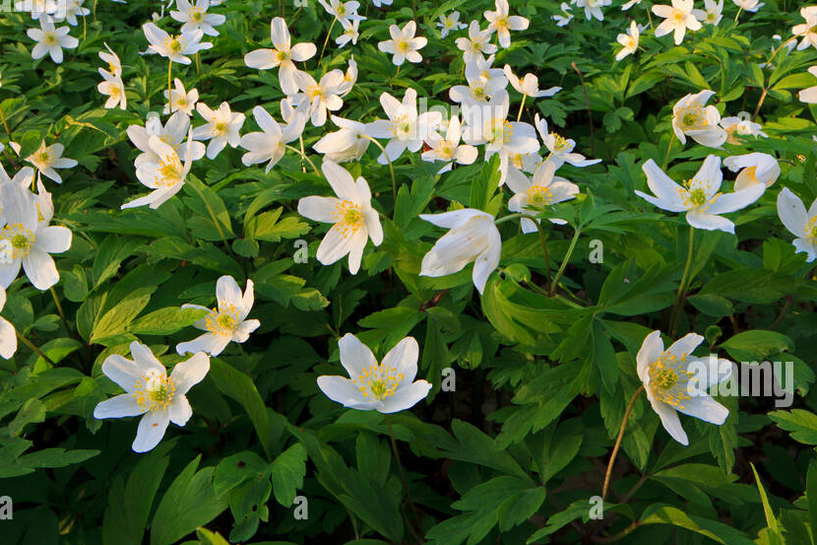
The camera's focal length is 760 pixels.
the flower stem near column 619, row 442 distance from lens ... 0.220 metres.
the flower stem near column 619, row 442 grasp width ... 0.002 metres.
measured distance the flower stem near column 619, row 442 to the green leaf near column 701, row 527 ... 0.031 metres.
